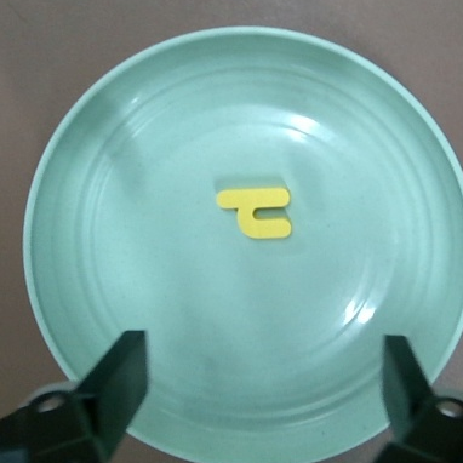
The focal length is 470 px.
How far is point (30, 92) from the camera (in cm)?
22.4
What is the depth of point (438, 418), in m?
0.106
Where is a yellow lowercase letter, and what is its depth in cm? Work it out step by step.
Position in the image: (253, 211)
Endpoints: (252, 188), (254, 239)
Size in the image = sqrt((254 - 252)^2 + (239 - 188)^2) = 51 px
Actual size ≈ 2.4 cm
Distance = focal length * actual size / size in the image = 470 * 2.4 / 51 = 22.1 cm
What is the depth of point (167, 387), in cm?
22.9
